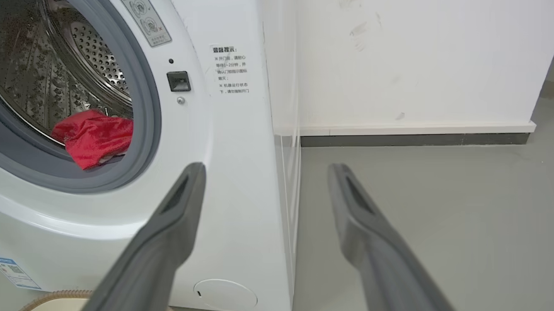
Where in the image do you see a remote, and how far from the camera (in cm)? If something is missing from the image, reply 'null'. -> null
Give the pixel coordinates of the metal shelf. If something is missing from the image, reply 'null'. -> null
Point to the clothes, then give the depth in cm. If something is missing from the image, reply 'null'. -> (94, 138), 47.7 cm
